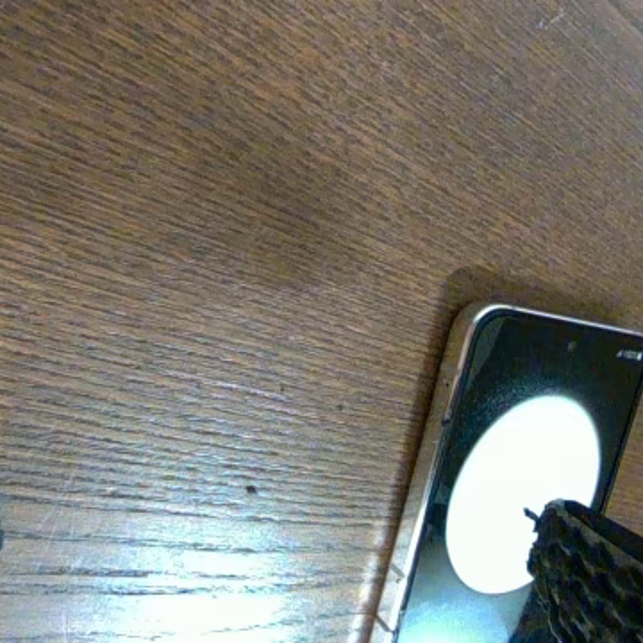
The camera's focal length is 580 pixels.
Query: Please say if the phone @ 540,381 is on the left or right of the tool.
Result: From what I can see, right.
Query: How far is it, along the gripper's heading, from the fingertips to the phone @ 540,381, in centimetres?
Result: Looks like 6 cm.
